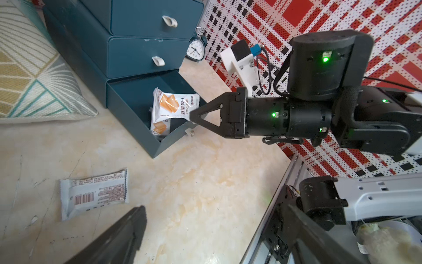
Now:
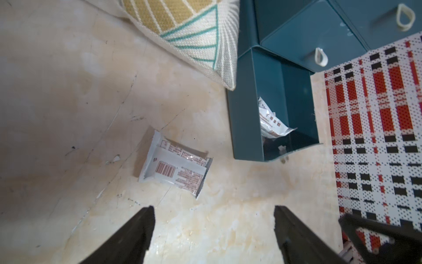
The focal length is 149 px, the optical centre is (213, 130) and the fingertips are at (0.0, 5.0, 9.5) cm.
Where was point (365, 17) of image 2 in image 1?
[156, 29]
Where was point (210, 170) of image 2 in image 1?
[131, 177]
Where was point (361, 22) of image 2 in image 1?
[156, 32]
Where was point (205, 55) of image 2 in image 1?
[53, 108]
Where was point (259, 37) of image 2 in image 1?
[105, 74]
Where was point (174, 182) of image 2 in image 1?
[98, 202]
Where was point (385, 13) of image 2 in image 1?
[161, 23]
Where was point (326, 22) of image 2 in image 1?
[134, 44]
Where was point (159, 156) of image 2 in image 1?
[73, 193]
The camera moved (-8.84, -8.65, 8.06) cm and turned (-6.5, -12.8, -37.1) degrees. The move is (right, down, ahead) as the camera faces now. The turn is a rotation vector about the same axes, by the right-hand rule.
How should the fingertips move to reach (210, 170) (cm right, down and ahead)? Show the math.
Same point in image 1: (131, 177)
Lens distortion: small
Without the rotation = (131, 177) rotated by (6.5, 12.8, 37.1) degrees = (164, 114)
Shift in y = 114 − 170 = -56 px
Pixels from centre = 114 − 130 = -16 px
Depth = (focal length × move down − pixels from centre × move ahead) ÷ shift = (149 × (-8.65) − (-16) × 8.06) ÷ (-56) = (-1288.85 − (-128.96)) ÷ (-56) = -1159.89 ÷ (-56) = 20.7 cm
Right of the camera ≈ -0.4 cm
Down from the camera ≈ 5.2 cm
Offset = (right, down, depth) − fingertips = (-0.4, 5.2, 20.7) − (0.0, 5.0, 9.5) = (-0.4, 0.2, 11.2) cm
Between the fingers? no
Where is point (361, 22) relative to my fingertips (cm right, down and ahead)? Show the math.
Same point in image 1: (156, 32)
Lens distortion: small, but non-square pixels can throw off triangulation
Depth by eye ≈ 16.3 cm
Right of the camera ≈ 16.3 cm
Down from the camera ≈ -11.2 cm
Offset = (right, down, depth) − fingertips = (16.3, -11.2, 16.3) − (0.0, 5.0, 9.5) = (16.3, -16.2, 6.8) cm
Between the fingers? no
